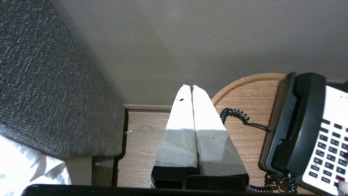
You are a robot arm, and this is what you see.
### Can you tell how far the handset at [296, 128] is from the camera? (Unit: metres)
0.318 metres

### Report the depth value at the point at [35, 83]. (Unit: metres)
0.299 metres

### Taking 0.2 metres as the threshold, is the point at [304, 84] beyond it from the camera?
yes

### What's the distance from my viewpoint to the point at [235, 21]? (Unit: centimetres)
39.1 centimetres

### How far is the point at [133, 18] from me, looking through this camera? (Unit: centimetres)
39.5 centimetres

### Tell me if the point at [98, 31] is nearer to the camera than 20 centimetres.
no

